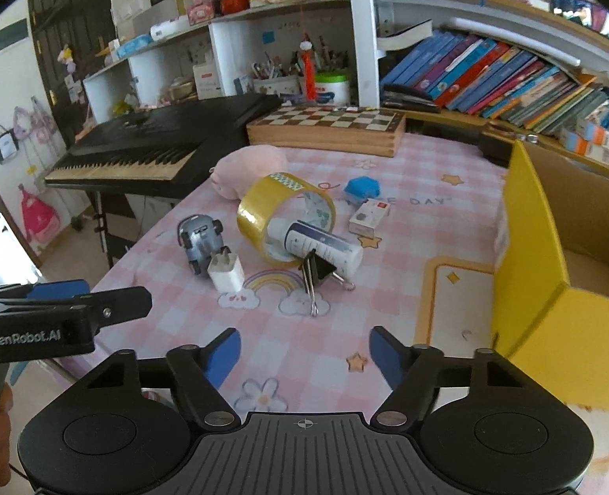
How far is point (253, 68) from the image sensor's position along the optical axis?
28.77 inches

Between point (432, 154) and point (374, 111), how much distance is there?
5.97 inches

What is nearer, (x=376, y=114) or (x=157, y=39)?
(x=376, y=114)

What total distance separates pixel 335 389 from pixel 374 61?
1.883 feet

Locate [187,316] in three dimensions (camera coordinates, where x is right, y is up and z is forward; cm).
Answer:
(-11.3, -6.5, 26.3)

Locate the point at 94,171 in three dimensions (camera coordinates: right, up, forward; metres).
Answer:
(-0.582, 0.219, 0.645)

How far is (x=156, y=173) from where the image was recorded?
0.516 meters

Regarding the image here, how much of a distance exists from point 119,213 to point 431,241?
6.817 feet

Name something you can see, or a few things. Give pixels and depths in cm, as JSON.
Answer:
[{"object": "small white box", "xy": [369, 218], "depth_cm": 32.1}, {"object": "black binder clip", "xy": [317, 271], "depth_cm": 24.4}, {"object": "white bottle", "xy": [325, 248], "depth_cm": 26.4}, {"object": "open yellow cardboard box", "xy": [558, 265], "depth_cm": 10.9}]

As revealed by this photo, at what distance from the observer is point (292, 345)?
23.1cm

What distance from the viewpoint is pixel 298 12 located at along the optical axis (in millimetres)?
703

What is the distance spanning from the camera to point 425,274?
27.1 centimetres

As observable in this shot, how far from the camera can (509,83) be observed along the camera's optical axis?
44.9 cm

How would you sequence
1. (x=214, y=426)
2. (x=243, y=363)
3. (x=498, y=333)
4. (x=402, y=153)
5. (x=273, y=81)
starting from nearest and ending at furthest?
(x=214, y=426) < (x=498, y=333) < (x=243, y=363) < (x=402, y=153) < (x=273, y=81)

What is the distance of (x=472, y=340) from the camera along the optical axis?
209 millimetres

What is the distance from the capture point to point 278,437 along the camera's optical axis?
49 mm

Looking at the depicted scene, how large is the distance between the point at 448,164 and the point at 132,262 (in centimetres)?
50.3
